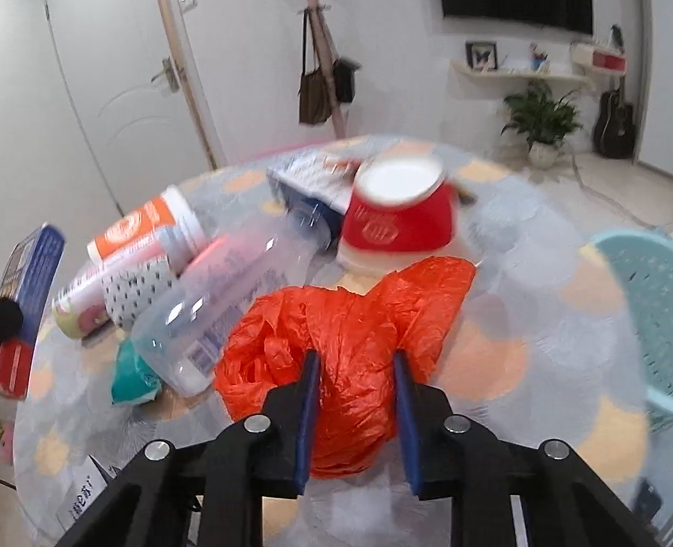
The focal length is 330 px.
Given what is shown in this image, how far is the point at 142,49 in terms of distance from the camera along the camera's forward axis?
1.207 m

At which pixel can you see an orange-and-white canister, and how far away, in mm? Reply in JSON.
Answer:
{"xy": [145, 228], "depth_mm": 288}

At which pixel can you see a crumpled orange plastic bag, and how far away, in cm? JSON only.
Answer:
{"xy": [348, 341], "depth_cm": 12.3}

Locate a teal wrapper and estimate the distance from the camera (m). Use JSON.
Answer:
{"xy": [135, 376], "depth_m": 0.173}

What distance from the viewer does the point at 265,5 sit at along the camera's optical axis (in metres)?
1.202

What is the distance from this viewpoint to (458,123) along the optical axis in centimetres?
168.6

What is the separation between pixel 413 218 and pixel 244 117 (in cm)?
171.0

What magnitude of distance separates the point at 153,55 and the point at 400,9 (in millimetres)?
1272

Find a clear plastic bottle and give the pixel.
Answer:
(219, 303)

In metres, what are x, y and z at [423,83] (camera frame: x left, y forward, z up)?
(-0.447, 1.530, 1.024)

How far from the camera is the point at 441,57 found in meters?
1.433

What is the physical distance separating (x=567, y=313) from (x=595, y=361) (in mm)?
37

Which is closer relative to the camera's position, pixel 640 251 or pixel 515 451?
pixel 515 451

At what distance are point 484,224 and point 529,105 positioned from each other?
1.813 metres

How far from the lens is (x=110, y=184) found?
168.0 centimetres

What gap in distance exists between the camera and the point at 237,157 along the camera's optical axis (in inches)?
68.18

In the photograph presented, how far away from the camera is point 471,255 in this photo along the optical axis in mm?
216

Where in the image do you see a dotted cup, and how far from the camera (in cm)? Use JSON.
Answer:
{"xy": [138, 287], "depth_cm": 20.5}

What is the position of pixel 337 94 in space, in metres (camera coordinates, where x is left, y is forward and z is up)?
(0.004, 1.333, 0.801)

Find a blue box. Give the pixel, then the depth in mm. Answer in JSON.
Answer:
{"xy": [310, 179], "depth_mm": 269}

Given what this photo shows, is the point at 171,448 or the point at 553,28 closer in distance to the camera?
the point at 171,448

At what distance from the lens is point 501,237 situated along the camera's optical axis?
0.226 m

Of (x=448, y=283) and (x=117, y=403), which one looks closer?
(x=448, y=283)
